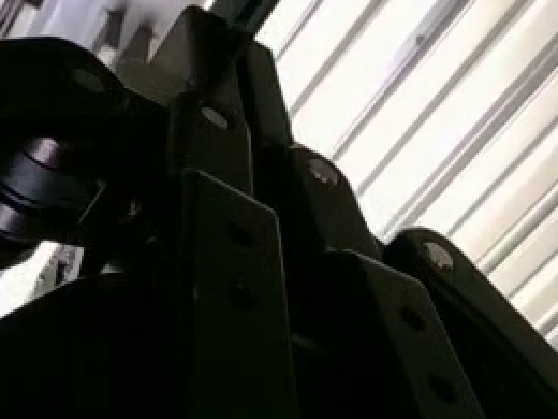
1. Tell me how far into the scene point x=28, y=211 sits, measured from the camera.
10.4cm.
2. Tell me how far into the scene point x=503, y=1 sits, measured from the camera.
27.4cm.
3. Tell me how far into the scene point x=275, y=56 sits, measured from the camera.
27.8cm.
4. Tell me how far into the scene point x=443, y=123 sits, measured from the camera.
29.8cm.
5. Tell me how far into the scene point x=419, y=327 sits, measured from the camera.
9.6cm.
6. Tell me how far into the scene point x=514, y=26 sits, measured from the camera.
28.0cm.
